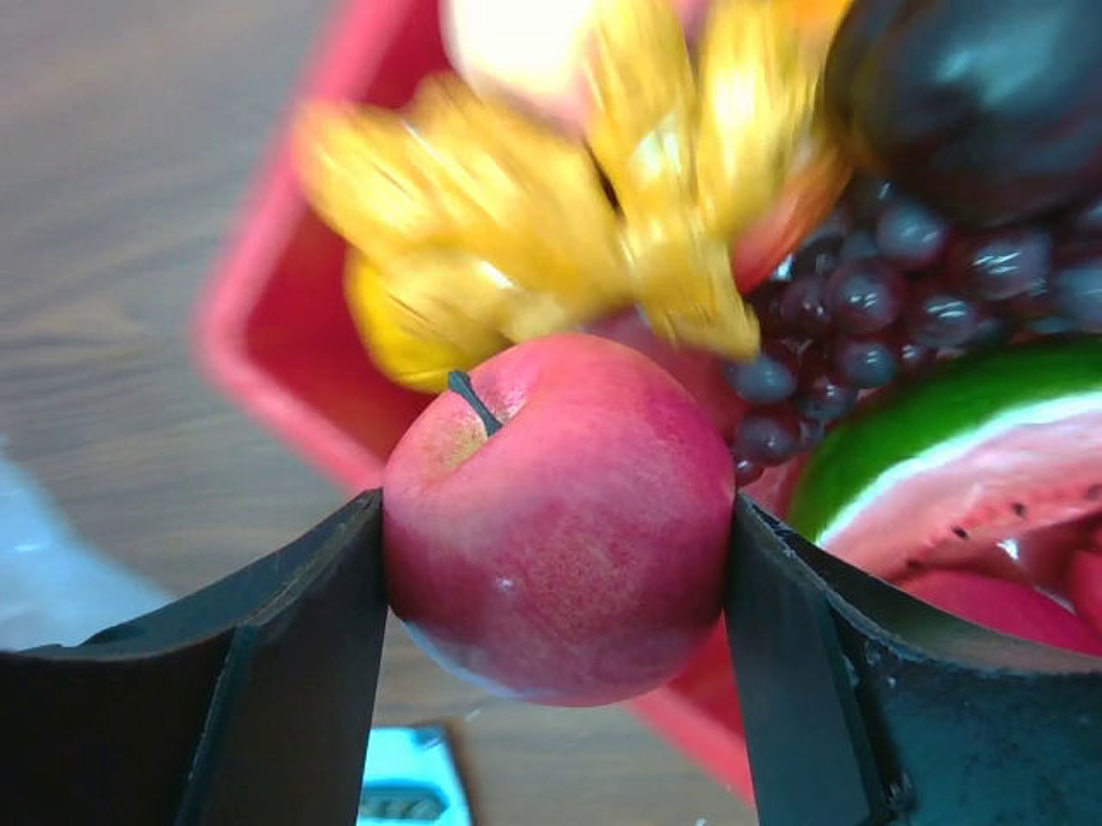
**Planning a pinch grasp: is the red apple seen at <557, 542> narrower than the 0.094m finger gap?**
yes

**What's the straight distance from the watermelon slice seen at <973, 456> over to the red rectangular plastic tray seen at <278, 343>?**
0.217m

